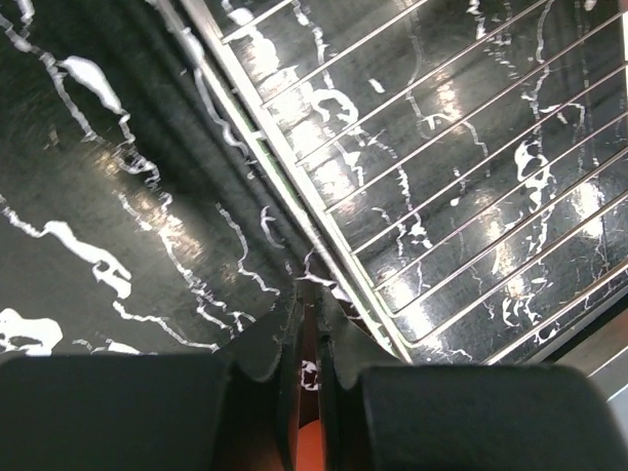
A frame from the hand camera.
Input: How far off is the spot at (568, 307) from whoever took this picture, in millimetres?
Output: about 354 millimetres
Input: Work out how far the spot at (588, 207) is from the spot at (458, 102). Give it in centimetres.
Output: about 16.1 centimetres
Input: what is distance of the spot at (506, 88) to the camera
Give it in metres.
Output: about 0.238 metres
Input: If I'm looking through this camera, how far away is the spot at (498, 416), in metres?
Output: about 0.031 metres
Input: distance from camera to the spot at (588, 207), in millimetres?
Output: about 307 millimetres
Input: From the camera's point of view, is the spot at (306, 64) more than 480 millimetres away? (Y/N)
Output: N
